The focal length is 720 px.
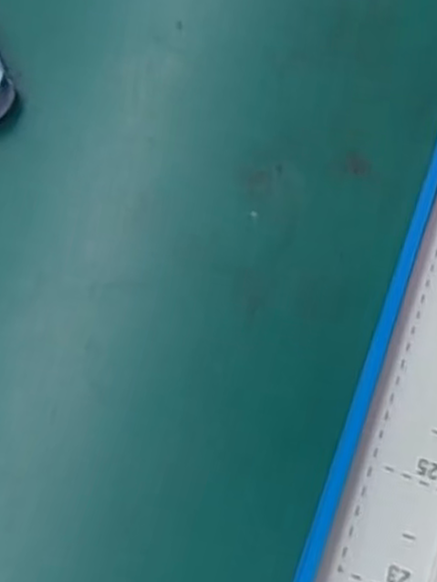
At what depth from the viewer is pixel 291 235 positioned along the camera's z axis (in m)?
0.171

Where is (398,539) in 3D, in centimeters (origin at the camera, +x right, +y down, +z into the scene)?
(3.6, 4.8, 15.1)

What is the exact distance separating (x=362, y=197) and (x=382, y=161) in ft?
0.035

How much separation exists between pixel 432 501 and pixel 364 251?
5.4 centimetres

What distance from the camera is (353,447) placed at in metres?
0.155

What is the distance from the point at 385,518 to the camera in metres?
0.152

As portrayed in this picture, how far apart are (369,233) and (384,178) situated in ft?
0.048

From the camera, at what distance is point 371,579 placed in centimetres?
15.0

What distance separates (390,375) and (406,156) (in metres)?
0.053

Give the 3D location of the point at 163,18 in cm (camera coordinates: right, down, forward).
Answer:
(-1.5, -7.3, 18.8)

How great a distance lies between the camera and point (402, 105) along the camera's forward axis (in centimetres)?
17.6

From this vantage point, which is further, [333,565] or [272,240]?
[272,240]

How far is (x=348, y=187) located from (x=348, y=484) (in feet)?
0.214

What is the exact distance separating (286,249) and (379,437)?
46 millimetres

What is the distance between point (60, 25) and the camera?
0.190m

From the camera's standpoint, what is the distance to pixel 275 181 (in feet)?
0.575

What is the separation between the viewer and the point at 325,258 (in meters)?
0.169

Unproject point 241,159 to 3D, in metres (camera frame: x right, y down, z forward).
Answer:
(0.005, -0.033, 0.178)

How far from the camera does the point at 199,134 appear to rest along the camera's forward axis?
180 millimetres
